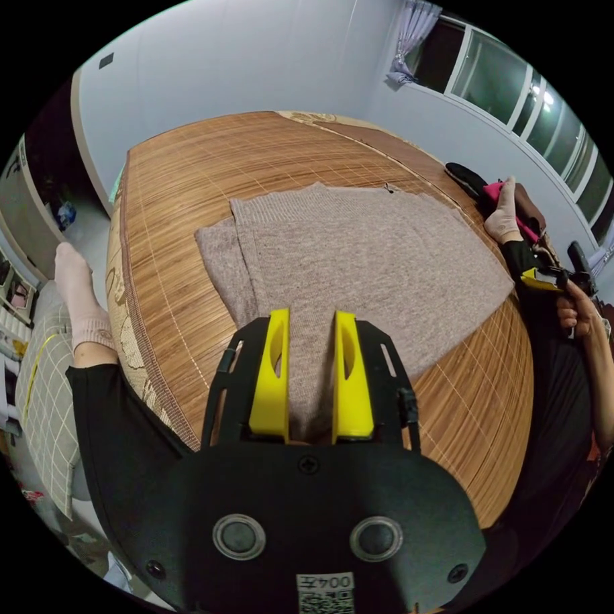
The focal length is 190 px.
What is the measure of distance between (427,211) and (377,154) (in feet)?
1.42

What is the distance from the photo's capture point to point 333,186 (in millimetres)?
380

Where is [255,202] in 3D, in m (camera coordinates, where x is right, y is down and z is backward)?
(-0.090, -0.182, -0.298)

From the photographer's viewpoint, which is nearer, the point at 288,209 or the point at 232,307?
the point at 232,307

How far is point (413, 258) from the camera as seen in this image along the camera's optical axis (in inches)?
11.28

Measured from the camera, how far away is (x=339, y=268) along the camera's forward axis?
0.25 m

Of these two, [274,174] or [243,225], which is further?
[274,174]

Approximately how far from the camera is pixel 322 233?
276 mm

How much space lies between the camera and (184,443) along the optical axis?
13.8cm

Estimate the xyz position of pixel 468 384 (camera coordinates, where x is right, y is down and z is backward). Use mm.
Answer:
(249, 116, -212)

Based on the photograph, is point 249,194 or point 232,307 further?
point 249,194

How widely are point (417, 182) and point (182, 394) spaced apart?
0.84 meters

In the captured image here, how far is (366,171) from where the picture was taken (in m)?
0.48

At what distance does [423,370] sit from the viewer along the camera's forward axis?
21.1cm

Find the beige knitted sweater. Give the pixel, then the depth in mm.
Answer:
(360, 272), 250 mm

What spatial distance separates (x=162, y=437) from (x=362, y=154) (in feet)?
2.99

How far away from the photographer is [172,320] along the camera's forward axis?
0.642 feet

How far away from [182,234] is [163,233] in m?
0.04

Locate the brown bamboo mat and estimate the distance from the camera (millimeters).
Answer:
(185, 184), 338 millimeters
